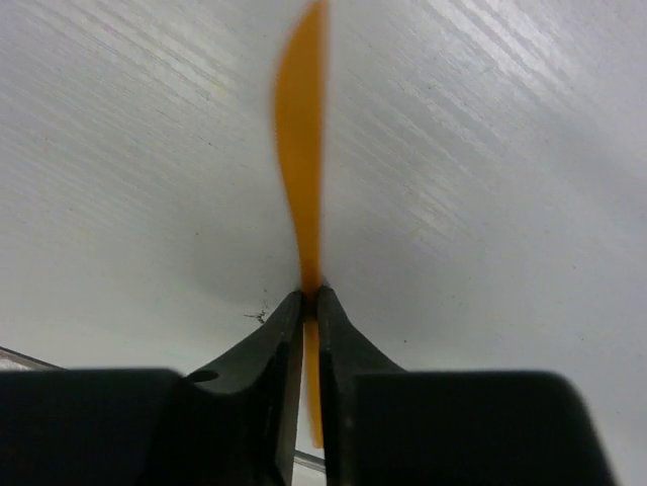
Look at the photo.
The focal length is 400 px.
Prompt: At which pixel can you see an orange utensil, and how far away, in centimeters?
Response: (301,152), 11.5 centimeters

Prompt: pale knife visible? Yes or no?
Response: no

Prompt: Could you tell me how far apart the spot at (171,156) and the spot at (461,110) really are? Answer in a sentence.
Response: It comes to 8.3 centimeters.

